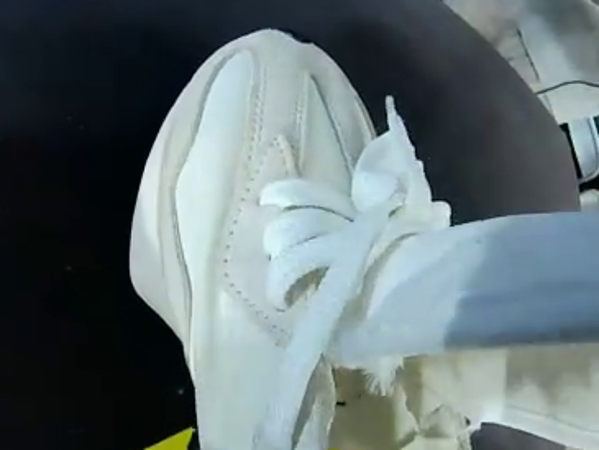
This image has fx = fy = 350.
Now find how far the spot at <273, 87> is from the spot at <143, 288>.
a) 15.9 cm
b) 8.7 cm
b
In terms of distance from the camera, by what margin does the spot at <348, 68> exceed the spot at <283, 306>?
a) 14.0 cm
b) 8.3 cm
a
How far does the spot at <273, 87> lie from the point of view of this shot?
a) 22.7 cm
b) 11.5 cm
b
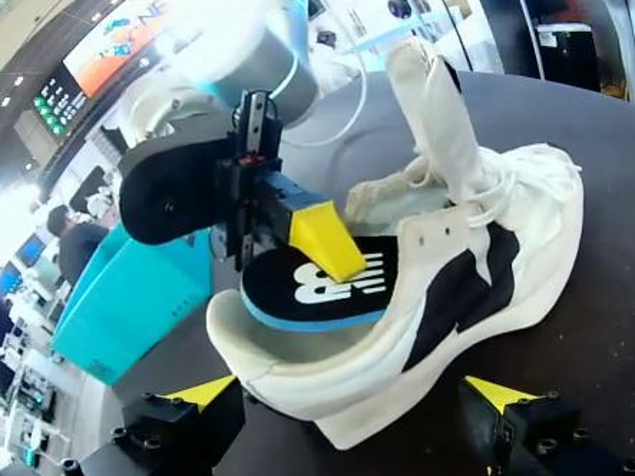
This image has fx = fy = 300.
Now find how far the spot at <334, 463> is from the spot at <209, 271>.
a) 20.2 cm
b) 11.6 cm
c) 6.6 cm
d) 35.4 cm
d
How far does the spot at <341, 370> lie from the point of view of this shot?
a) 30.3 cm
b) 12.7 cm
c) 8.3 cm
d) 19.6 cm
b
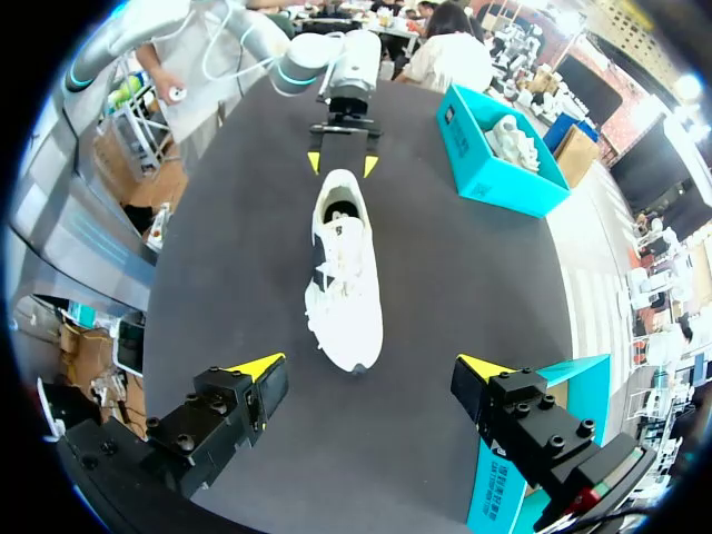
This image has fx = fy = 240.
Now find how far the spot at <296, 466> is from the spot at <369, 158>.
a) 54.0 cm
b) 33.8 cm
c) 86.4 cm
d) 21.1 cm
a
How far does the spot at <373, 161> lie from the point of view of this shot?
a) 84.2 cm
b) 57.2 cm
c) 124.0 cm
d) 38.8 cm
d
